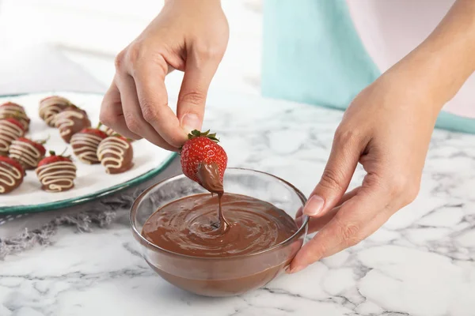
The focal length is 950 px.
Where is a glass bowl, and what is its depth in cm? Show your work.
Location: (225, 266)
Endpoints: (141, 246), (305, 227)
Apparent size = sqrt((305 - 141)^2 + (246 - 227)^2) = 165 px
True size ≈ 12.8 cm
Depth = focal length * true size / apparent size = 950 * 12.8 / 165 = 73.7 cm
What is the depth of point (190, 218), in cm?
78.7
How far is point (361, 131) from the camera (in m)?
0.748
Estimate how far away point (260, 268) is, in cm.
71.9
